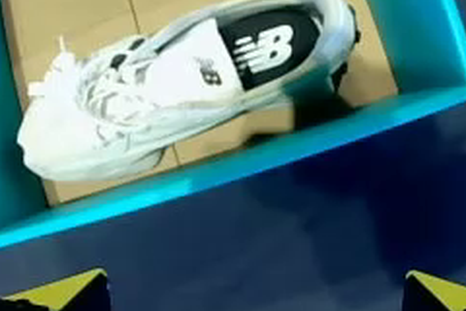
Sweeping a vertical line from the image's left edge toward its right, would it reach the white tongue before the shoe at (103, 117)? No.
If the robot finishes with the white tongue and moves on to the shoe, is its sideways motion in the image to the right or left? Left.
